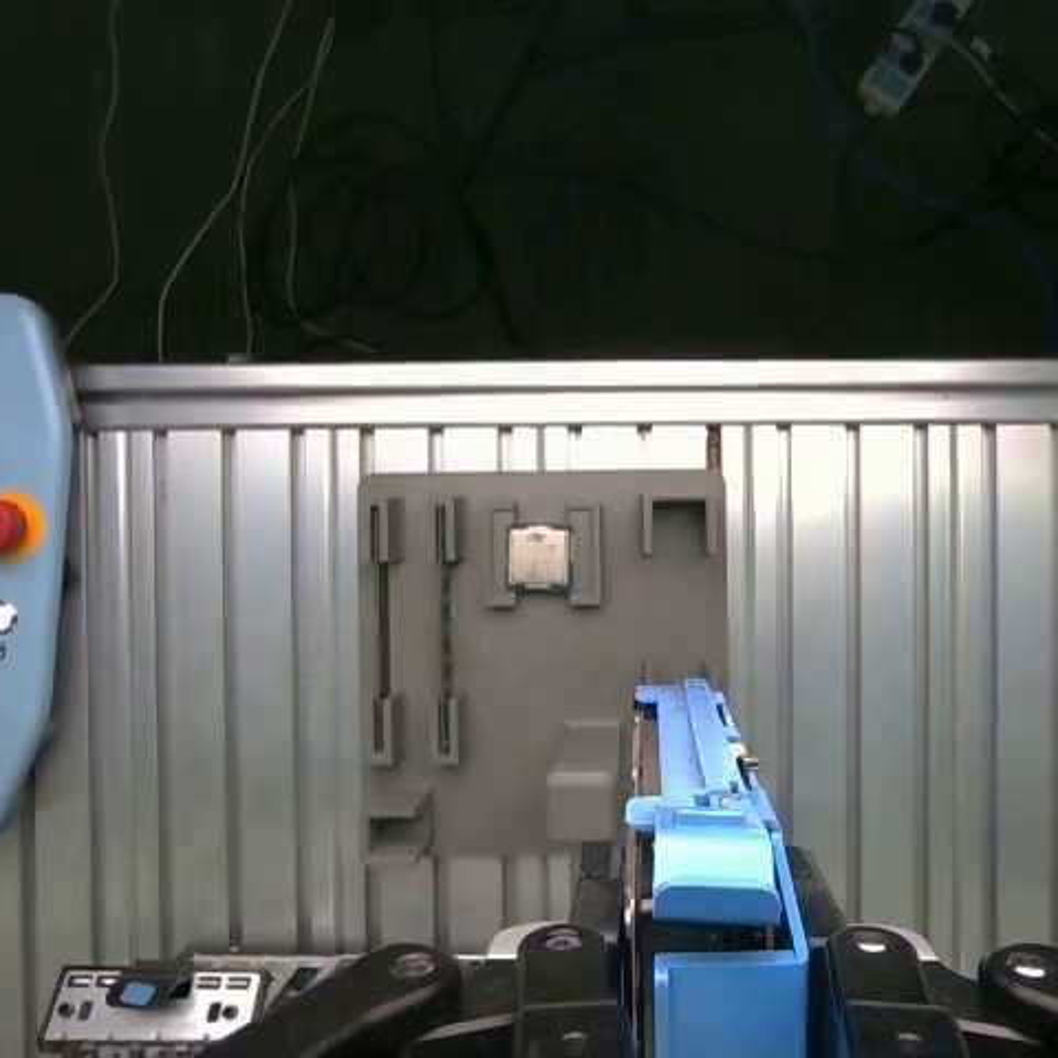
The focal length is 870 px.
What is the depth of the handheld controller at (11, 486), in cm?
46.9
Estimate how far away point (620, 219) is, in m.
1.317
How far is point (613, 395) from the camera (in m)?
0.495
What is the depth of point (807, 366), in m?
0.496
